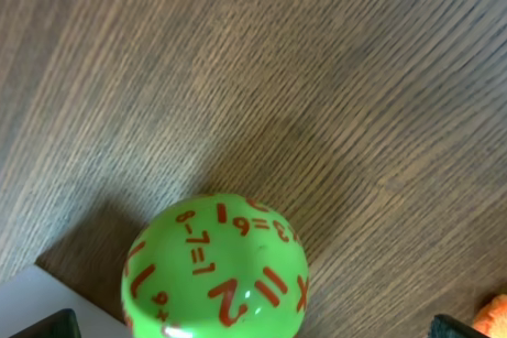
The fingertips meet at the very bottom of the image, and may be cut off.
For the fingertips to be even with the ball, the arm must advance one centimetre.
